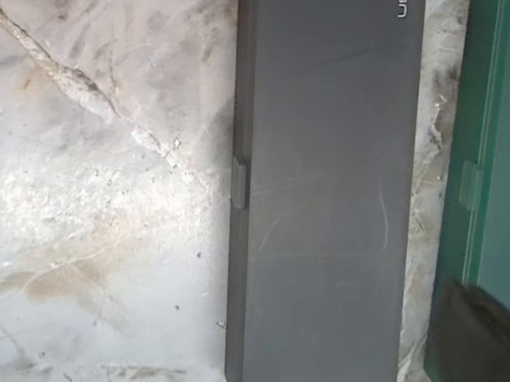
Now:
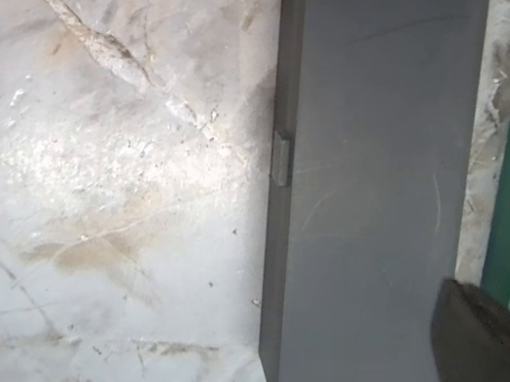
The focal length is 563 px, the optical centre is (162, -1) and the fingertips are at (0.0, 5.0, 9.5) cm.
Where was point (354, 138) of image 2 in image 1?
[307, 162]
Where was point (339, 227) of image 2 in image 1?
[295, 247]
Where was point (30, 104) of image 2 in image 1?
[1, 136]
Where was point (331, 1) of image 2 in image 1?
[280, 35]
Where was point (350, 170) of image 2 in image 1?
[304, 192]
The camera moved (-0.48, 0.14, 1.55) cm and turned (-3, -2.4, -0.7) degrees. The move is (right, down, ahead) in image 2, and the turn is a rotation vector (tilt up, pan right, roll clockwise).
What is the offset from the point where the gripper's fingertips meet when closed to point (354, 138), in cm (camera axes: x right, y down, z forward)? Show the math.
Same point in image 1: (307, 162)
Lens distortion: small
Corrected for the turn = (307, 162) rotated by (3, 2.4, 0.7) degrees = (328, 134)
Parallax in x = 328 − 354 = -26 px
Pixels from centre = 328 − 162 = 166 px
Depth = (focal length × move right − pixels from centre × move ahead) / parallax = (563 × (-0.48) − 166 × 1.55) / (-26) = (-270.24 − 257.3) / (-26) = -527.54 / (-26) = 20.3 cm
Right of the camera ≈ 6.9 cm
Down from the camera ≈ 4.7 cm
Offset = (right, down, depth) − fingertips = (6.9, 4.7, 20.3) − (0.0, 5.0, 9.5) = (6.9, -0.3, 10.8) cm
Is that point where the fingertips would close? no
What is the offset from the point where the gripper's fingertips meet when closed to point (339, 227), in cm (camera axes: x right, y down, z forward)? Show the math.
Same point in image 1: (295, 247)
Lens distortion: small
Corrected for the turn = (295, 247) rotated by (3, 2.4, 0.7) degrees = (314, 217)
Parallax in x = 314 − 339 = -25 px
Pixels from centre = 314 − 162 = 152 px
Depth = (focal length × move right − pixels from centre × move ahead) / parallax = (563 × (-0.48) − 152 × 1.55) / (-25) = (-270.24 − 235.6) / (-25) = -505.84 / (-25) = 20.2 cm
Right of the camera ≈ 6.4 cm
Down from the camera ≈ 7.7 cm
Offset = (right, down, depth) − fingertips = (6.4, 7.7, 20.2) − (0.0, 5.0, 9.5) = (6.4, 2.7, 10.7) cm
Is that point where the fingertips would close? no
